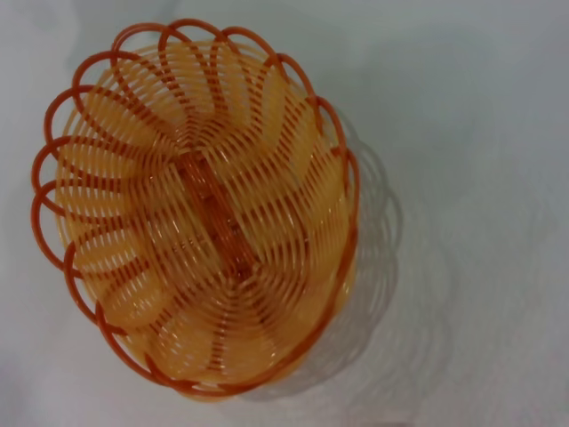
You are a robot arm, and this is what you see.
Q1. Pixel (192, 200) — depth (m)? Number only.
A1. 0.261

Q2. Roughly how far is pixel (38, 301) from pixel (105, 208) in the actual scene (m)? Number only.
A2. 0.073

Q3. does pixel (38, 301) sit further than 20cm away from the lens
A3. yes

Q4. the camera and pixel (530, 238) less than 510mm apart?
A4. yes

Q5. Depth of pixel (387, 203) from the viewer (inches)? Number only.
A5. 10.6

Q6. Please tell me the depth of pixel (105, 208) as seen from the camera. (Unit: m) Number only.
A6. 0.256

